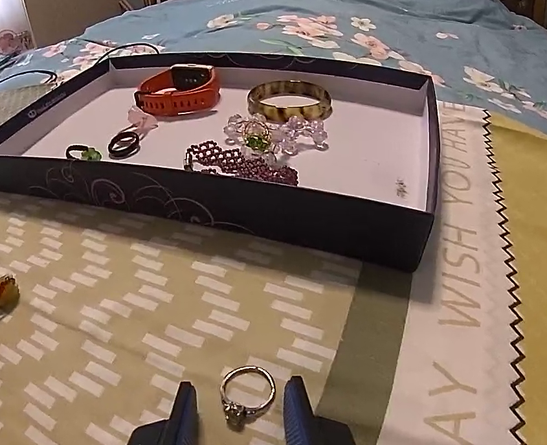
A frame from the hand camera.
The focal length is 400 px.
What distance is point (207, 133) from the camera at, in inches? 10.5 inches
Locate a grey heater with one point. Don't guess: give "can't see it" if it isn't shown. can't see it
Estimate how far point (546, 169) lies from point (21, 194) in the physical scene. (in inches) 14.3 inches
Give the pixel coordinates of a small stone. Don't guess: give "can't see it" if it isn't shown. (246, 398)
